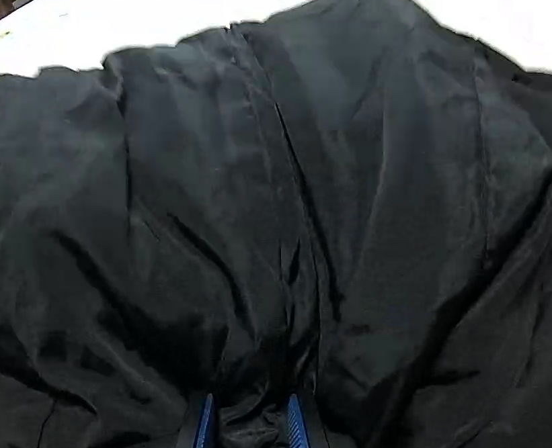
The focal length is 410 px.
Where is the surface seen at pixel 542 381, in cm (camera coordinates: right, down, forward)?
(7.7, 4.0, 9.4)

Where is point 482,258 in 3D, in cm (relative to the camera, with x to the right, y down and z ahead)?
(5.5, 0.7, 10.0)

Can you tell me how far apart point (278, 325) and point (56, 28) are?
0.681 metres

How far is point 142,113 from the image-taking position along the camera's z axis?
13.8cm

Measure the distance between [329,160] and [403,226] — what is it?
0.031 meters

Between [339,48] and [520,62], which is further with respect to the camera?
[520,62]

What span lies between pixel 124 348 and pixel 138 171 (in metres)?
0.055

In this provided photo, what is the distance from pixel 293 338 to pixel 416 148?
0.213ft

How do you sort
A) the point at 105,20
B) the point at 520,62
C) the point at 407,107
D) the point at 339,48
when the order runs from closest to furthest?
the point at 407,107
the point at 339,48
the point at 520,62
the point at 105,20

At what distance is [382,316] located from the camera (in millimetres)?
103

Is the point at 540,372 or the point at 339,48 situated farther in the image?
the point at 339,48

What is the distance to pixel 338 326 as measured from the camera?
108 mm

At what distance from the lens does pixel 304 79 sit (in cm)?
13.9

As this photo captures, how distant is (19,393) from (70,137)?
9.0cm

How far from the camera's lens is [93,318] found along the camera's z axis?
4.31 inches

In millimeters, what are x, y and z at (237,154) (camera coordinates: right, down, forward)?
(-12, -22, 127)

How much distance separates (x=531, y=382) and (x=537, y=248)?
3.8 centimetres

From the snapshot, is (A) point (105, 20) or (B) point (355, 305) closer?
(B) point (355, 305)

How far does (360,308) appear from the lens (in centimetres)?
10.6

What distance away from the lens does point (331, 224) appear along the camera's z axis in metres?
0.119

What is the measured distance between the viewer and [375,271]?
0.353ft

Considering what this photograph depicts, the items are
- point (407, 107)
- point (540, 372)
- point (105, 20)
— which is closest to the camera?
point (540, 372)

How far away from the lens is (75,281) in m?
0.112
